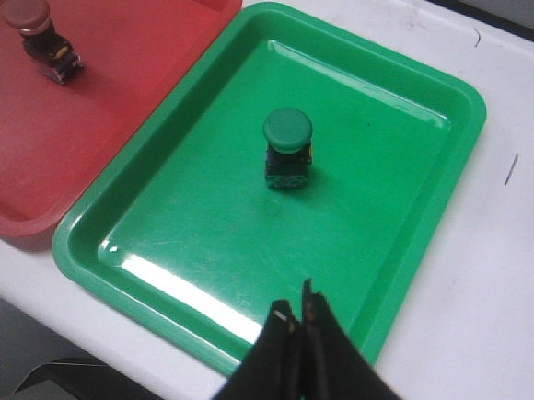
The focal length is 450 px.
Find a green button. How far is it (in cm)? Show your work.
Pixel: (287, 126)
Endpoints: (271, 113), (304, 146)
Size in pixels = √((304 - 271)² + (146 - 113)²) = 47 px
Physical size ≈ 3.7 cm
Depth = focal length × physical size / size in pixels = 450 × 3.7 / 47 = 35.4 cm
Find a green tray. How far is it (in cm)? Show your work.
Pixel: (180, 238)
Endpoints: (137, 133), (419, 262)
Size in pixels = √((419 - 137)² + (262 - 133)²) = 310 px
Physical size ≈ 25.6 cm
Depth = focal length × physical size / size in pixels = 450 × 25.6 / 310 = 37.2 cm
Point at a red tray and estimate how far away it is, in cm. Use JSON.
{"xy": [62, 132], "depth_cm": 41.2}
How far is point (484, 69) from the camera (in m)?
0.47
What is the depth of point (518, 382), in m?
0.34
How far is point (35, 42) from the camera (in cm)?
39.7
